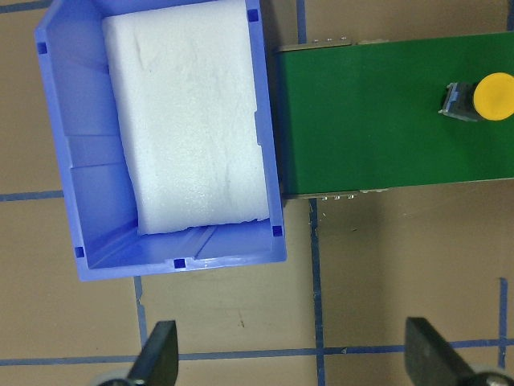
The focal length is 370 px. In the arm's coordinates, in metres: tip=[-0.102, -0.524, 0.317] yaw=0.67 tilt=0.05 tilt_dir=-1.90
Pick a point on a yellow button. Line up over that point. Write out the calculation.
Yellow button: at (493, 97)
Where the gripper would land: (281, 230)
Offset right in the picture: about 0.187 m
Offset up in the picture: about 0.116 m
Picture right, in the arm's axes = (cos(yaw), sin(yaw)) = (cos(0.67), sin(0.67)) = (0.784, 0.621)
Picture up, in the arm's axes = (-sin(yaw), cos(yaw)) = (-0.621, 0.784)
Move = offset right * picture right + offset up * picture up = 0.187 * (0.784, 0.621) + 0.116 * (-0.621, 0.784) = (0.075, 0.207) m
New position = tip + move = (-0.102, -0.524) + (0.075, 0.207) = (-0.027, -0.317) m
Length of the move = sqrt(0.075^2 + 0.207^2) = 0.220 m
Lined up before the move (within 0.02 m)? 0.220 >= 0.02, so no
